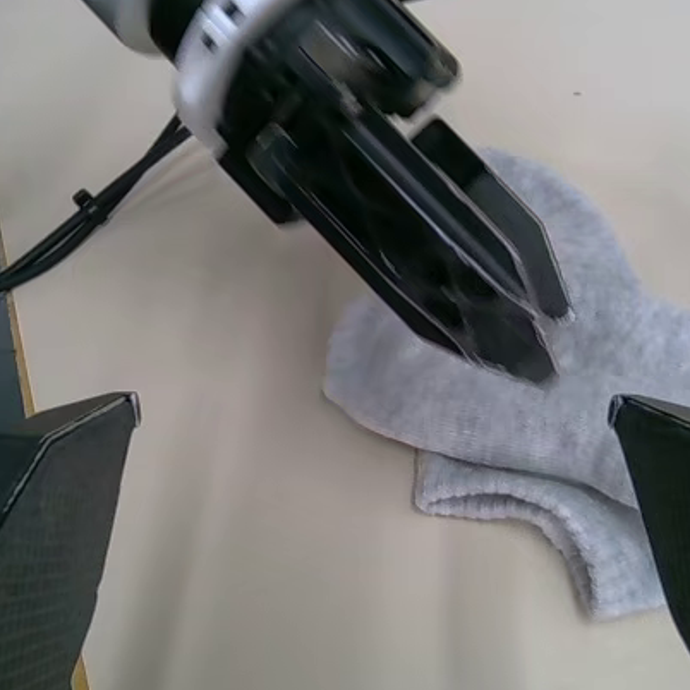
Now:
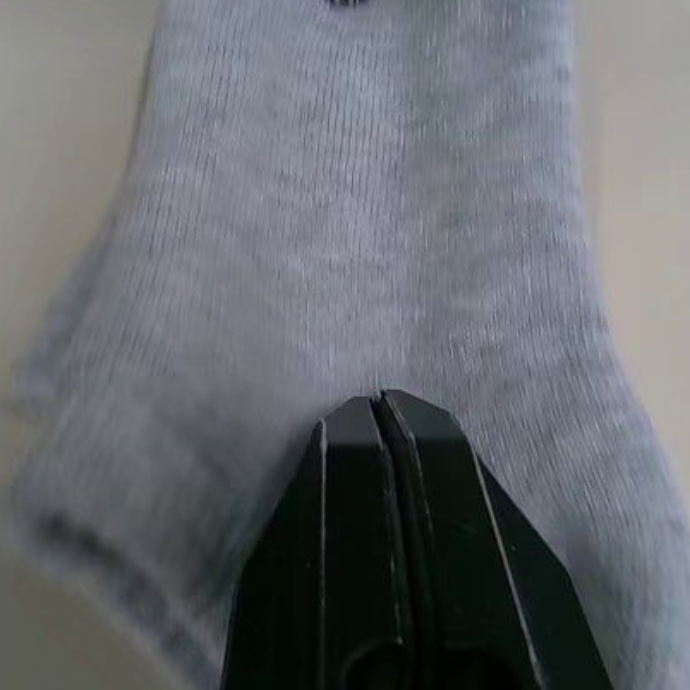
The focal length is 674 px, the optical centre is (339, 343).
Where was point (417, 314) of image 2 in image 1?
[586, 378]
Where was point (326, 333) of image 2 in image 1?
[540, 395]
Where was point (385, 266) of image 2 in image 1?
[564, 358]
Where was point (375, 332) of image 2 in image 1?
[565, 390]
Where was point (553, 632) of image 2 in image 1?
on the gripper
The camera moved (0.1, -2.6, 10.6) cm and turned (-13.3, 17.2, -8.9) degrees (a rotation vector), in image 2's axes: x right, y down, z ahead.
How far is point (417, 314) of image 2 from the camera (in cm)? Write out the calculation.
Match in image 1: (586, 378)
Lens distortion: small
With the camera's turn undone = (586, 378) rotated by (13.3, -17.2, 8.9) degrees = (379, 243)
Disparity in y = 243 - 314 = -71 px
Pixels from centre = 243 - 343 = -100 px
Depth = (focal length * move down - pixels from centre * move ahead) / disparity = (674 * (-2.6) - (-100) * 10.6) / (-71) = (-1752.4 - (-1060)) / (-71) = -692.4 / (-71) = 9.8 cm
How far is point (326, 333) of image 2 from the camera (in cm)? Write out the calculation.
Match in image 1: (540, 395)
Lens distortion: small
With the camera's turn undone = (540, 395) rotated by (13.3, -17.2, 8.9) degrees = (334, 252)
Disparity in y = 252 - 333 = -81 px
Pixels from centre = 252 - 343 = -91 px
Depth = (focal length * move down - pixels from centre * move ahead) / disparity = (674 * (-2.6) - (-91) * 10.6) / (-81) = (-1752.4 - (-964.6)) / (-81) = -787.8 / (-81) = 9.7 cm
